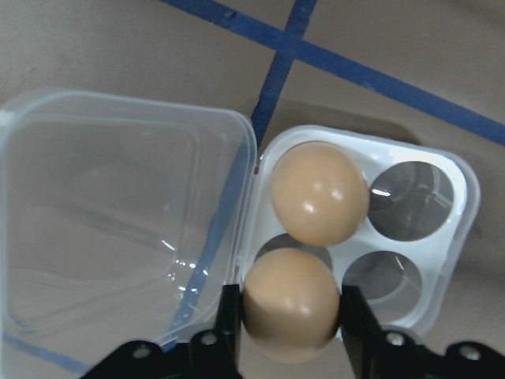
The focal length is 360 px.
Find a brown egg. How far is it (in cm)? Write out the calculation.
Pixel: (291, 305)
Edge pixels: (291, 248), (291, 362)
Apparent size = 362 - 248 = 114 px
True size: about 4.4 cm
Distance from the camera = focal length * true size / apparent size = 360 * 4.4 / 114 = 13.9 cm
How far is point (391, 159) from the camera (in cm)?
16.8
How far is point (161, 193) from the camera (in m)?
0.193
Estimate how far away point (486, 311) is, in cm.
21.9
